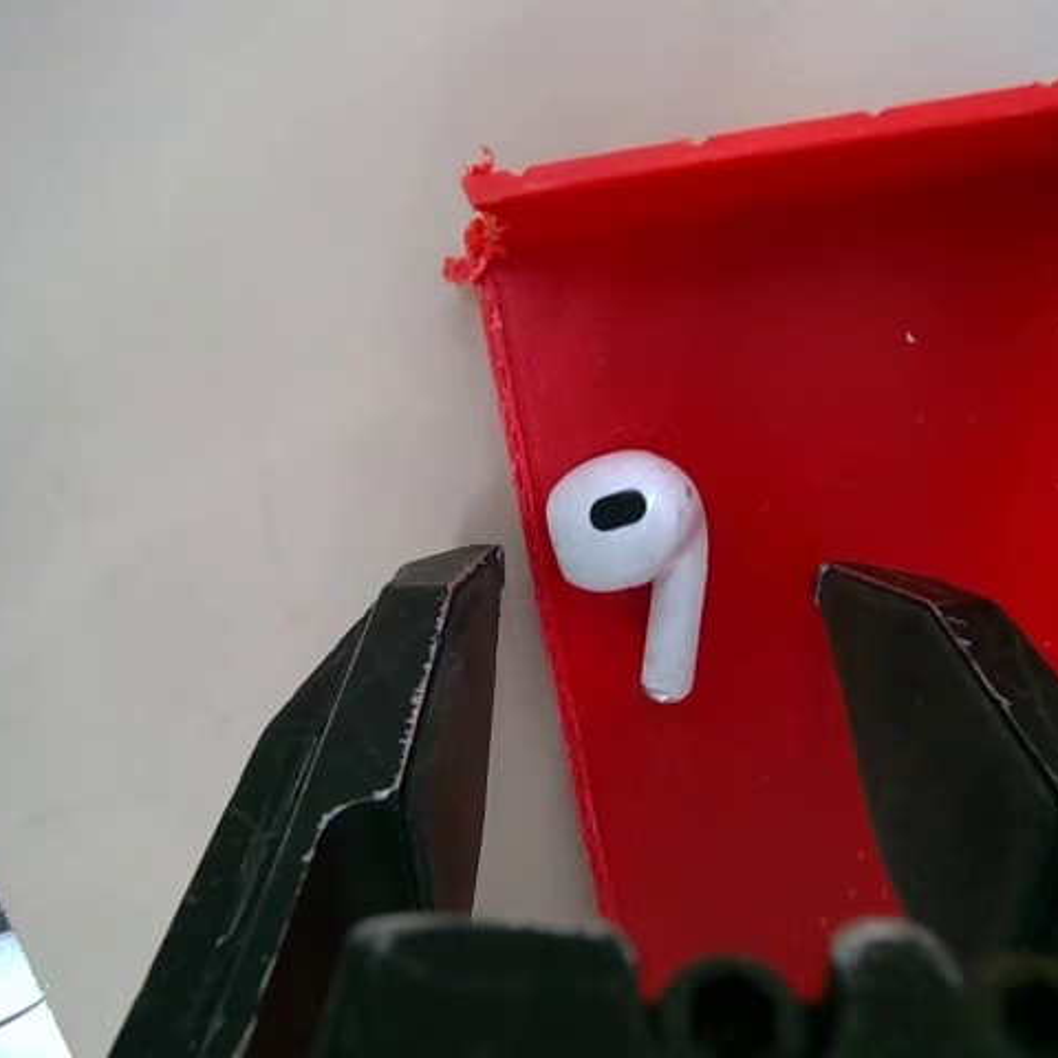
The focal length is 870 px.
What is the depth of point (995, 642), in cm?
7.2
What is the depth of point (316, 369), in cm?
10.6
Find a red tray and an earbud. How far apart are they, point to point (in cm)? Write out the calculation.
Red tray: at (843, 303), depth ~ 10.1 cm
Earbud: at (627, 523), depth ~ 9.7 cm
Offset across the image ~ 3.6 cm
Depth offset = 10.1 - 9.7 = 0.4 cm
Distance = sqrt(offset across the image**2 + depth offset**2) = sqrt(3.6**2 + 0.4**2) = 3.6 cm
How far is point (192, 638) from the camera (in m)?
0.12
